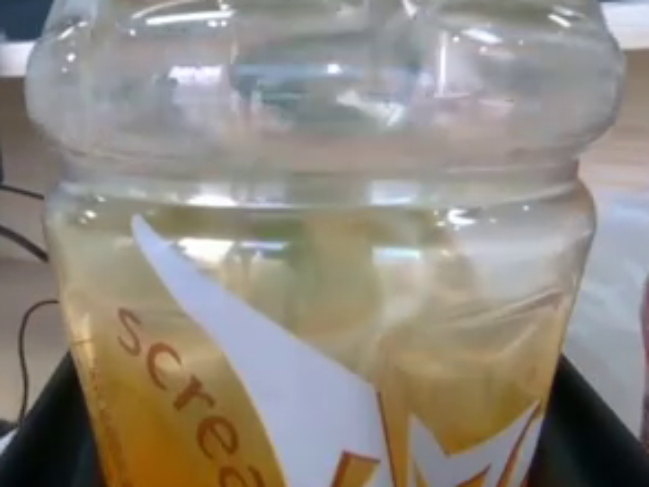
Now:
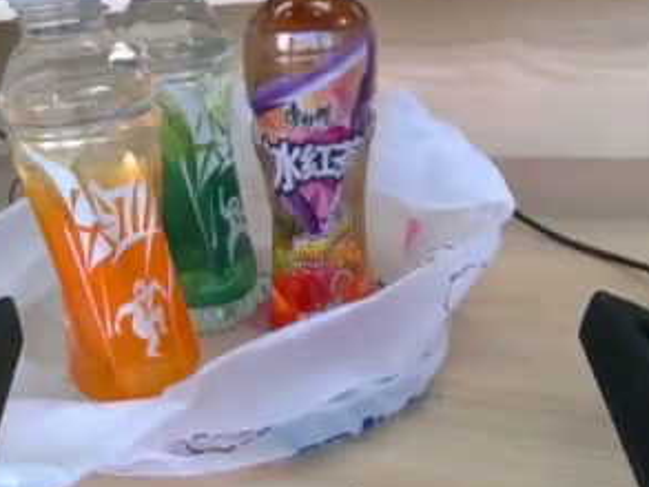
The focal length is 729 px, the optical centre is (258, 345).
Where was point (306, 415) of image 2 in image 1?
out of view
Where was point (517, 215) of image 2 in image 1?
out of view
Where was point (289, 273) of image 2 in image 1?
out of view
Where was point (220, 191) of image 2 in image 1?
hidden
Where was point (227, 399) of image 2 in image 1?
out of view
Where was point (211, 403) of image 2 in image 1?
out of view
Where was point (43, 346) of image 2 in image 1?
out of view
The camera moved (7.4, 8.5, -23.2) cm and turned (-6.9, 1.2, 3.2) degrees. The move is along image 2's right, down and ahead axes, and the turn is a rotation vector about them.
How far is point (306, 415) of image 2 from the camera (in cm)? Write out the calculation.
Same point in image 1: out of view, so can't triangulate
Depth: about 33.2 cm
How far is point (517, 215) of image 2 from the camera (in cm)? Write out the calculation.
Same point in image 1: out of view, so can't triangulate
Depth: about 54.8 cm
